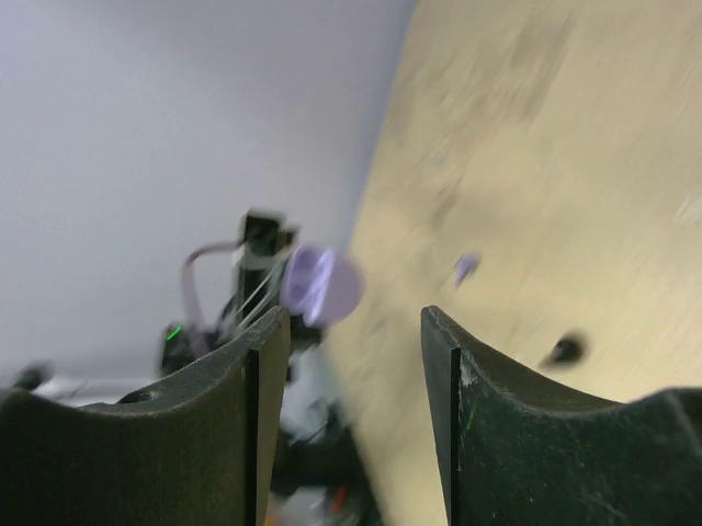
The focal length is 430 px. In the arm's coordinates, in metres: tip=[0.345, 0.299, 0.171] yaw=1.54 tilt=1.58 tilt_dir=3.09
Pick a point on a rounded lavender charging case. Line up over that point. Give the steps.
Rounded lavender charging case: at (323, 285)
Where the gripper would land: (691, 374)
Offset right in the picture ≈ -0.096 m
Offset up in the picture ≈ 0.086 m
Picture right, in the arm's axes = (cos(yaw), sin(yaw)) = (cos(1.54), sin(1.54)) = (0.031, 1.000)
Picture up, in the arm's axes = (-sin(yaw), cos(yaw)) = (-1.000, 0.031)
Move = offset right × picture right + offset up × picture up = -0.096 × (0.031, 1.000) + 0.086 × (-1.000, 0.031) = (-0.089, -0.093) m
Goal = tip + move = (0.345, 0.299) + (-0.089, -0.093) = (0.256, 0.206) m
Distance to move = √((-0.089)² + (-0.093)²) = 0.129 m
Lined up already (within 0.02 m)? 0.129 ≥ 0.02, so no
